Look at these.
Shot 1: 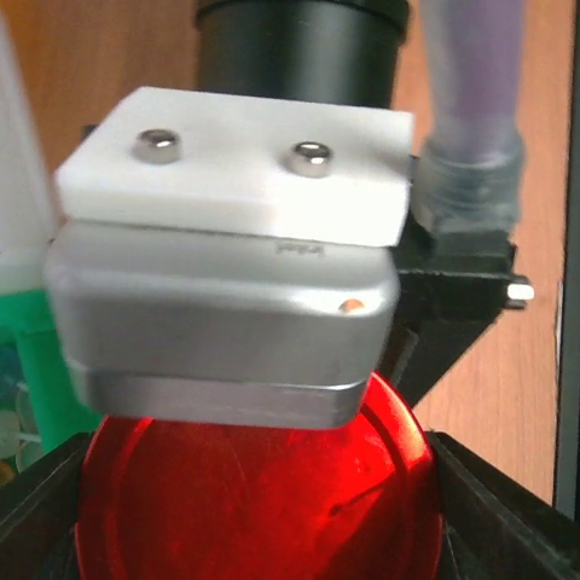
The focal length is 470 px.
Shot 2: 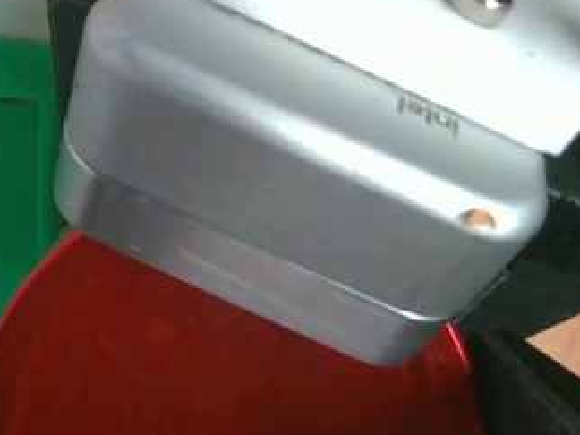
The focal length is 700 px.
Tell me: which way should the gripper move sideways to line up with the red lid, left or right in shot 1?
left
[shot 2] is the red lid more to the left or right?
left
